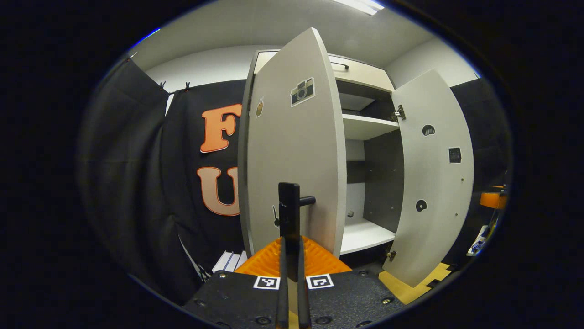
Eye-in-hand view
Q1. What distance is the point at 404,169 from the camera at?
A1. 12.2 inches

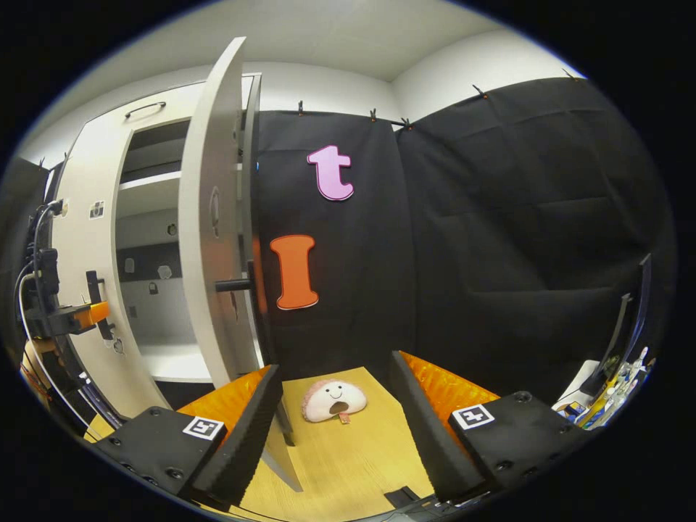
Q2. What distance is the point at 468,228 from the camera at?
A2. 14.3 inches

